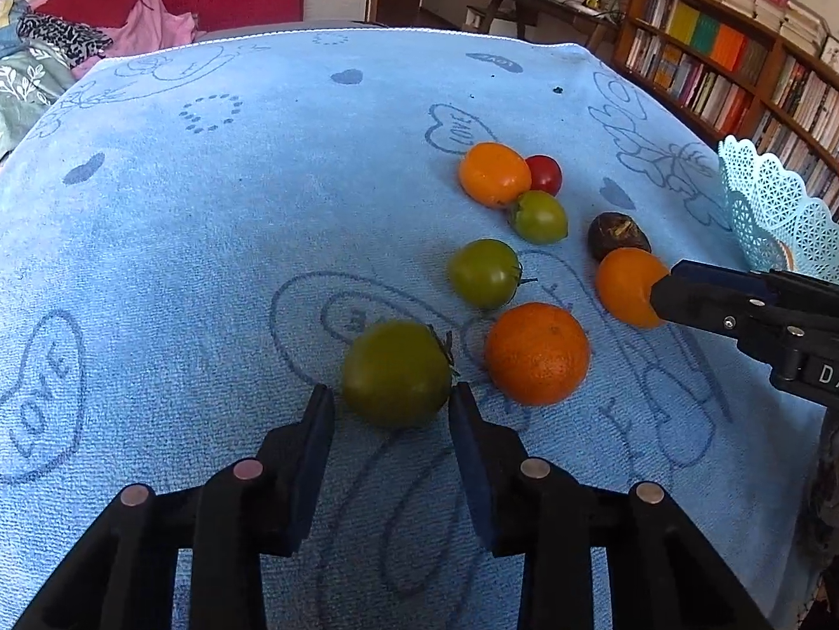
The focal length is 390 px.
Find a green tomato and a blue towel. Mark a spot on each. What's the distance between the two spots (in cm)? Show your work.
Green tomato: pixel (484, 273), depth ≈ 15.3 cm
Blue towel: pixel (180, 252), depth ≈ 16.3 cm
Difference in the image plane ≈ 13.5 cm
Depth difference = 16.3 − 15.3 = 1.0 cm
Total distance = √(difference in the image plane² + depth difference²) = √(13.5² + 1.0²) = 13.5 cm
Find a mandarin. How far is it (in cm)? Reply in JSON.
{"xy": [537, 347], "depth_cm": 12.4}
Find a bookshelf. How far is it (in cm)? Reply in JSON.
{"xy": [667, 49], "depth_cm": 114.8}
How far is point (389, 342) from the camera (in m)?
0.114
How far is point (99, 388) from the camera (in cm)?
11.5
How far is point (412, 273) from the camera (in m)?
0.174
